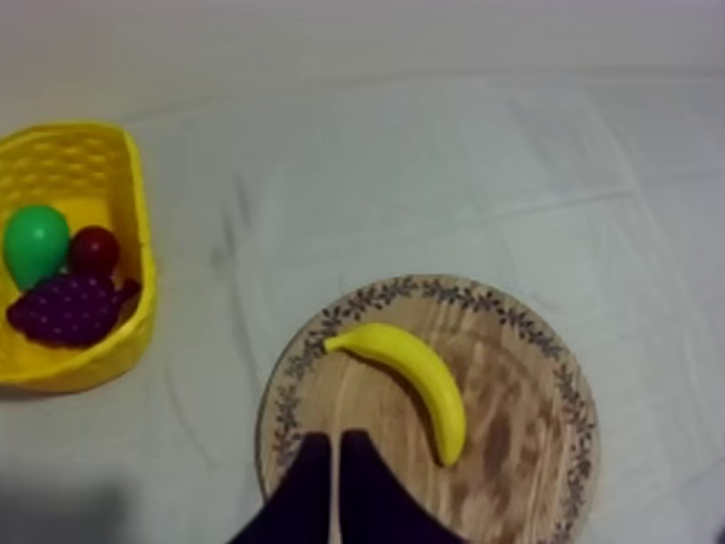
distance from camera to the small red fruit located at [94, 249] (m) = 0.483
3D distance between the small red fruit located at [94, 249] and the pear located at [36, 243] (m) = 0.058
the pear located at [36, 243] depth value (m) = 0.460
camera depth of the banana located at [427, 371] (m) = 0.502
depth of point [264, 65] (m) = 0.603
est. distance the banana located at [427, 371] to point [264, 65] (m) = 0.380
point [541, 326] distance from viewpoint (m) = 0.554
